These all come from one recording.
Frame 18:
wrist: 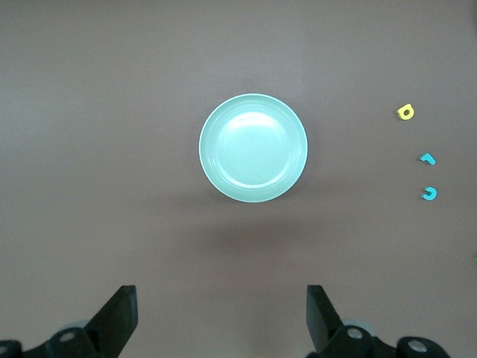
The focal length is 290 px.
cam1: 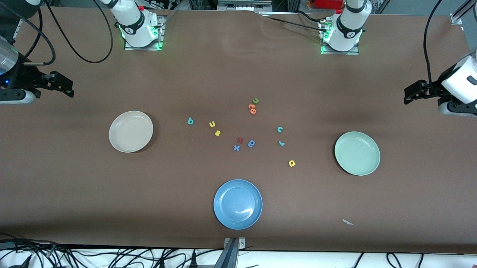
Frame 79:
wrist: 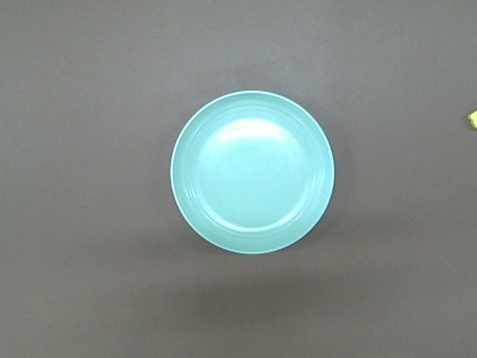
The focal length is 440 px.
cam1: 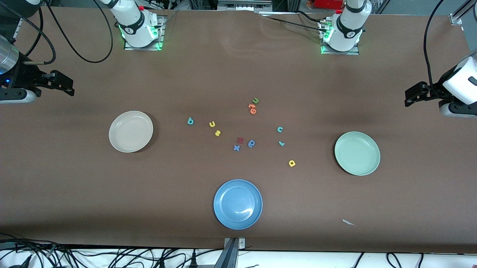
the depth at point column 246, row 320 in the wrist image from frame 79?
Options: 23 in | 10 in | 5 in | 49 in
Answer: 23 in
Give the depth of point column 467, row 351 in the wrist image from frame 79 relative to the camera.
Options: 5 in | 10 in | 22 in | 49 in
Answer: 22 in
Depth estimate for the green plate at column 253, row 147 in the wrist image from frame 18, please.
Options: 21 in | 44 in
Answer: 21 in
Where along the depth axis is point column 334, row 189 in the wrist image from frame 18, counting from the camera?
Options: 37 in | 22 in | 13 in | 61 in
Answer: 22 in
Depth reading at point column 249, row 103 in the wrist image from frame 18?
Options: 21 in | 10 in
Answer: 21 in
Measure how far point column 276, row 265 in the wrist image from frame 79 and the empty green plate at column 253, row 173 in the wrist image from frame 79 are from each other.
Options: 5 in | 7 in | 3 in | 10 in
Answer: 5 in
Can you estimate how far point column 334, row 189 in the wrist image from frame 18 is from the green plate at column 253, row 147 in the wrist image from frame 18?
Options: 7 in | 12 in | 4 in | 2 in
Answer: 7 in
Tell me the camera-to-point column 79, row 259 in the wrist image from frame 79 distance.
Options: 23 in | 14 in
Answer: 23 in
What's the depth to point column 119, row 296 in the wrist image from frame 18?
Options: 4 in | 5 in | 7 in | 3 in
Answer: 5 in
